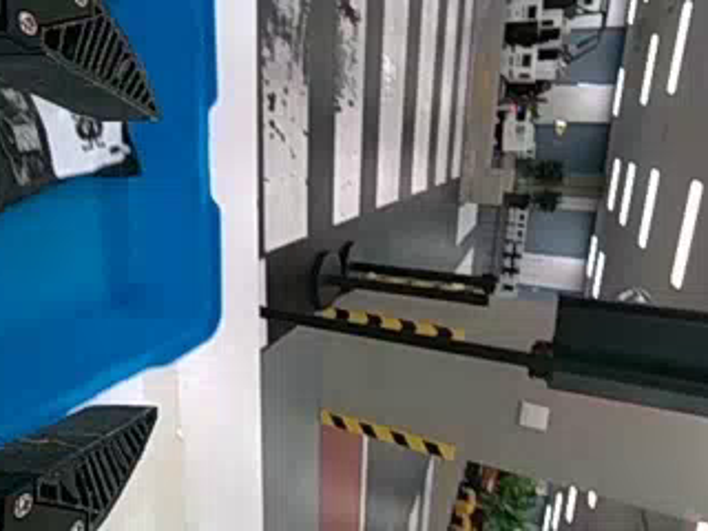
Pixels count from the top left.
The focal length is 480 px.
Input: Checking: how far is the surface at (191, 171) from my camera right now?
Output: The camera is 0.39 m from the surface at (191, 171).
Input: Camera-to-surface at (284, 450) range?
Output: Looks like 2.51 m.
Input: Estimate depth: the surface at (432, 403).
Output: Looks like 2.56 m.
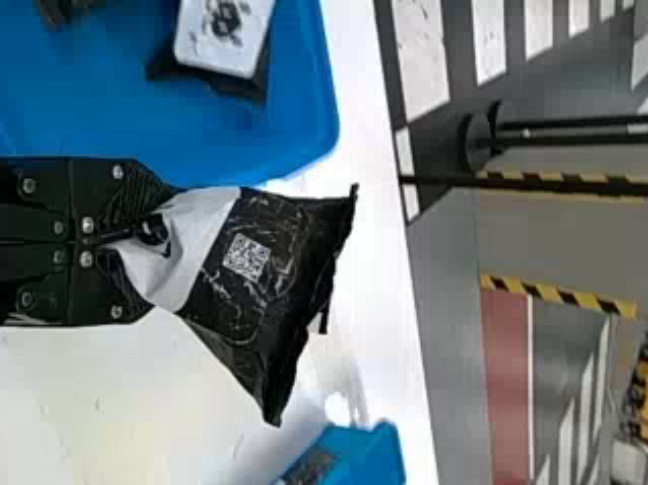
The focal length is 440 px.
Input: Checking: how far is the surface at (512, 72) from my camera right now?
Output: The camera is 2.72 m from the surface at (512, 72).
Input: Camera-to-surface at (569, 82) range?
Output: Looks like 3.59 m.
Input: Estimate depth: the surface at (415, 244).
Output: Looks like 2.13 m.
